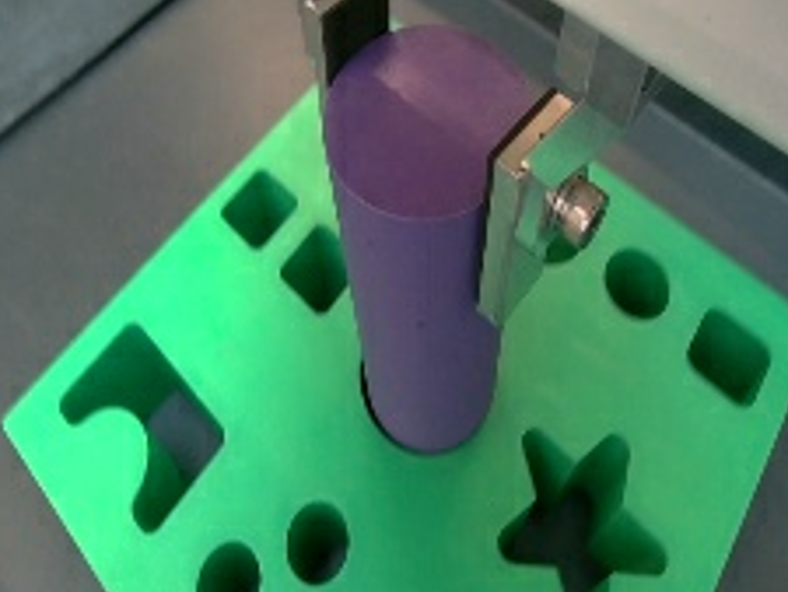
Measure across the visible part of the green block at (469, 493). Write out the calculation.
Physical size ~ 24.6 cm
Edge pixels: (83, 337), (709, 591)
Size in pixels = sqrt((709 - 83)**2 + (591 - 337)**2) = 676 px
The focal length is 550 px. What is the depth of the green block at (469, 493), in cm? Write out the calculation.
Distance = focal length * physical size / size in pixels = 550 * 24.6 / 676 = 20.0 cm
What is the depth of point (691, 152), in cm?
31.7
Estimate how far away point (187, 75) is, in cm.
35.8
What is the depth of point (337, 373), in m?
0.215
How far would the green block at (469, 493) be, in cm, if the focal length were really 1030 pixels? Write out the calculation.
Distance = focal length * physical size / size in pixels = 1030 * 24.6 / 676 = 37.5 cm
